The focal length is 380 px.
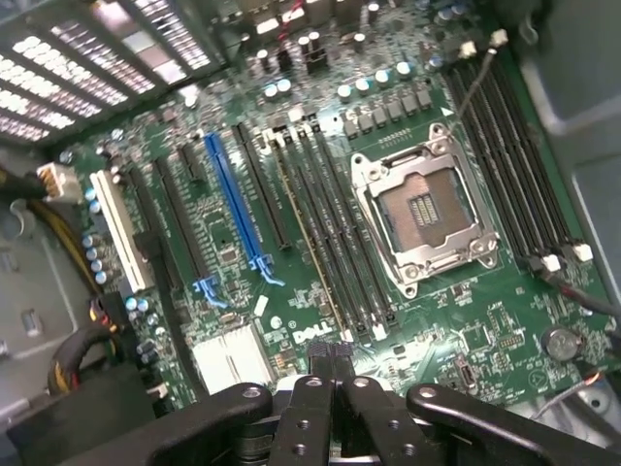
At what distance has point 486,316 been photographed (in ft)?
0.840

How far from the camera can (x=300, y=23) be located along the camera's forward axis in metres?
0.256

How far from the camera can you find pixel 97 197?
0.882ft

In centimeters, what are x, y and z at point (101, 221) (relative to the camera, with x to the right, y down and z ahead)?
(-14.9, -1.1, 27.1)

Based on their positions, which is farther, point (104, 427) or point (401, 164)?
point (401, 164)

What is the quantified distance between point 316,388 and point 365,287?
15.7 centimetres

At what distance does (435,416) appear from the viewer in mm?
95

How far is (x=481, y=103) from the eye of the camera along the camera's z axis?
25.2 cm

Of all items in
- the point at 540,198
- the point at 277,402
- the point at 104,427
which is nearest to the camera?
the point at 277,402

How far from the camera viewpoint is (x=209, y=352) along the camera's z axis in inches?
10.27

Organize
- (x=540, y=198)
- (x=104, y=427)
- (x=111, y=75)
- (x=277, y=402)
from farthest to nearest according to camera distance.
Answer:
1. (x=540, y=198)
2. (x=111, y=75)
3. (x=104, y=427)
4. (x=277, y=402)

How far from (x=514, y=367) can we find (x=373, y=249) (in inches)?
4.89

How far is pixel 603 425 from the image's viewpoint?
265mm

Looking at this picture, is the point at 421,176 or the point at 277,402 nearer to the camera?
the point at 277,402

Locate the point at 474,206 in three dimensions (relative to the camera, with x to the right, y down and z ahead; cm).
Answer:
(11.0, -2.1, 25.2)

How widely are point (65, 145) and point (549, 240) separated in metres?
0.345

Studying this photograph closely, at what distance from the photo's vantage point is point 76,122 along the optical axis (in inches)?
10.39

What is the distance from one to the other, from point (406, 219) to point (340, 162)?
0.194 feet

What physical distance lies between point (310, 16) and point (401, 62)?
67 millimetres

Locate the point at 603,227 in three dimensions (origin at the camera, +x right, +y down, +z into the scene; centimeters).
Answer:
(18.3, -0.6, 23.5)

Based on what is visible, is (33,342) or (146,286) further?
(146,286)

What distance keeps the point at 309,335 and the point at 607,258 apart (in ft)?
0.657

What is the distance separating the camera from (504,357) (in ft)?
0.838
